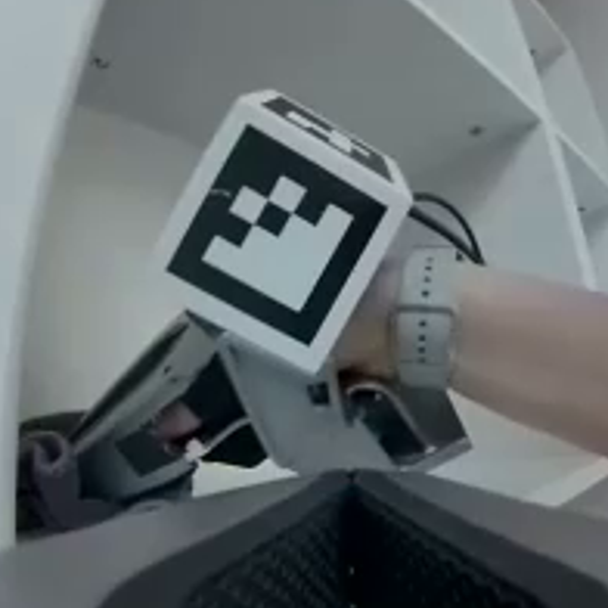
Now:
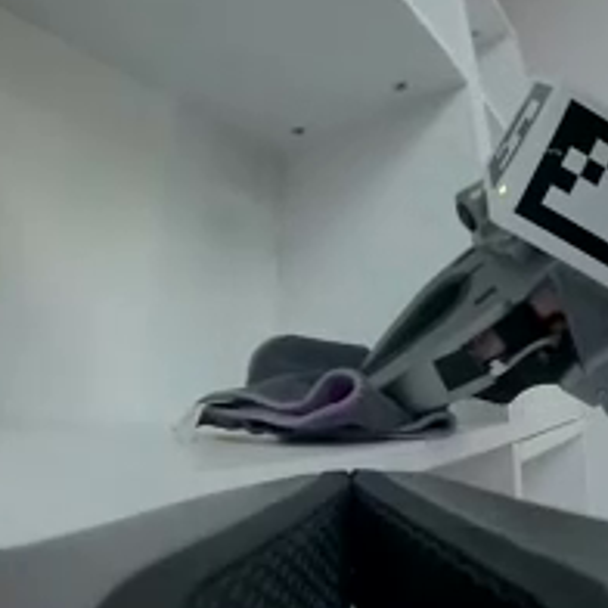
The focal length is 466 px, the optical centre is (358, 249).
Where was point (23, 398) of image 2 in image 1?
hidden
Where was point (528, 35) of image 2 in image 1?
[580, 42]
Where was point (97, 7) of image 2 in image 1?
[185, 99]
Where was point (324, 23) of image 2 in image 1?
[400, 87]
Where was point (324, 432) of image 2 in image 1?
hidden
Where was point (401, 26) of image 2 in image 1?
[473, 79]
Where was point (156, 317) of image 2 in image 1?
hidden
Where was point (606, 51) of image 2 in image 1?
out of view
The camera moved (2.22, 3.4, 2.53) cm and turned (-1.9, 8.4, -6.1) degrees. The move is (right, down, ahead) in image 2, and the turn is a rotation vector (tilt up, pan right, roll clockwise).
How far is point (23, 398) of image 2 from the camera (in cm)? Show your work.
In image 1: hidden, so can't triangulate
Depth ≈ 27.6 cm
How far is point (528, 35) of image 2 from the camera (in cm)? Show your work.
In image 1: (580, 42)
Lens distortion: too large to triangulate
Depth ≈ 114.6 cm
